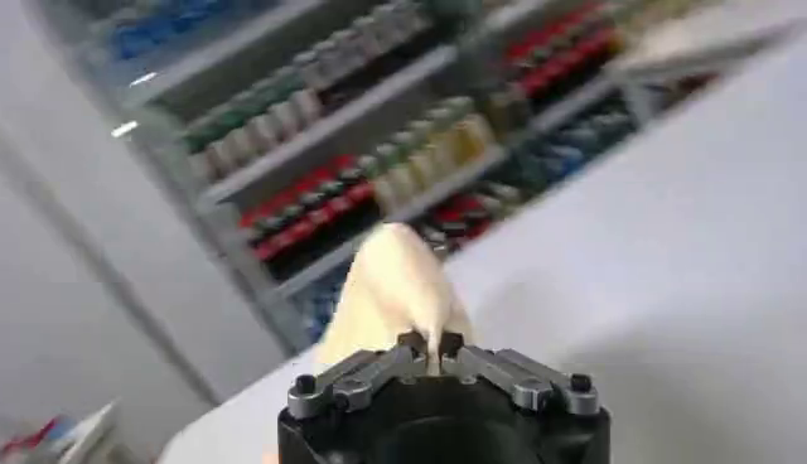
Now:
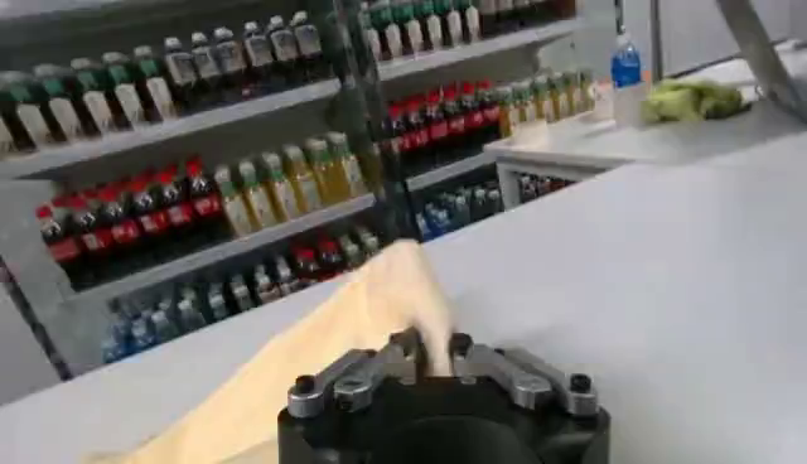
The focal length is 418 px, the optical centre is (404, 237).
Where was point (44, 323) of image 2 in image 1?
[268, 310]
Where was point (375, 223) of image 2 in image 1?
[506, 172]
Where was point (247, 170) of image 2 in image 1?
[387, 151]
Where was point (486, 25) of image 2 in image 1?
out of view
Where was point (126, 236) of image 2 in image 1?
[306, 230]
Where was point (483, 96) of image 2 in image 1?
[591, 20]
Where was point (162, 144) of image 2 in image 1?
[306, 149]
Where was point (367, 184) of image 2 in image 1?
[496, 136]
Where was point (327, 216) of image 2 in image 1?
[463, 174]
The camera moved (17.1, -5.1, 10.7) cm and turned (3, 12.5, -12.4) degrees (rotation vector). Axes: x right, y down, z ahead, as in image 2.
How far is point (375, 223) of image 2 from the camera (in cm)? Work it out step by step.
Match in image 1: (506, 172)
Lens distortion: small
With the camera's turn undone = (506, 172) rotated by (-3, -12.5, 12.4) degrees = (422, 209)
Disparity in x = 422 - 375 = 47 px
Pixels from centre = 422 - 404 = 18 px
Depth = (focal length · move right - pixels from centre · move ahead) / disparity = (418 · 17.1 - 18 · 10.7) / 47 = (7147.8 - 192.6) / 47 = 6955.2 / 47 = 148.0 cm
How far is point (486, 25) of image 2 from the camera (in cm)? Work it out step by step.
Match in image 1: out of view, so can't triangulate
Depth ≈ 144.2 cm
